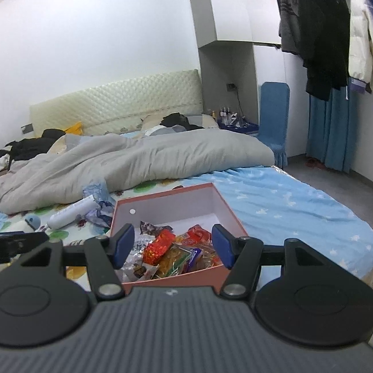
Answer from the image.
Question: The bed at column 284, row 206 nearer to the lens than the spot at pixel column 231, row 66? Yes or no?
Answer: yes

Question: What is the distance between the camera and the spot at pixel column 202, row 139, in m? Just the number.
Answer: 1.105

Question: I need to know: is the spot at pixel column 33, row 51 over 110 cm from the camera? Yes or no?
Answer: yes

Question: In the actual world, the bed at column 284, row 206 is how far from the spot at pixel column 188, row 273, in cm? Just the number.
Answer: 48.1

